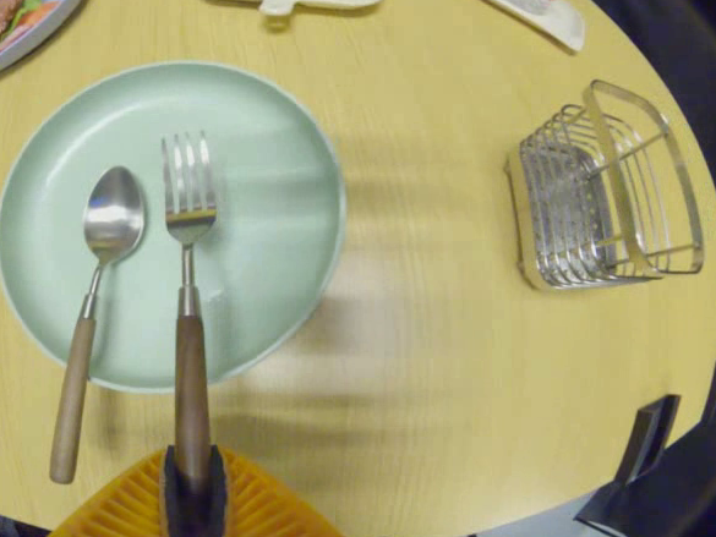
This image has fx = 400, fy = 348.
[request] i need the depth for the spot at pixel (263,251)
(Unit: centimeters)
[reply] Maybe 20.2 cm.
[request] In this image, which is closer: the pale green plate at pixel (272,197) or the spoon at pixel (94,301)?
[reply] The spoon is closest.
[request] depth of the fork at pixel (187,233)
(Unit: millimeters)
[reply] Roughly 175 mm from the viewpoint.
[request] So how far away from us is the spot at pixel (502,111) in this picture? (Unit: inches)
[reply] 10.2 in or so.
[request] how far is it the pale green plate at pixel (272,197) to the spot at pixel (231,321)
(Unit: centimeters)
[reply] About 7.9 cm, straight-line.
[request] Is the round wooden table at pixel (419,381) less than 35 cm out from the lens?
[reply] yes
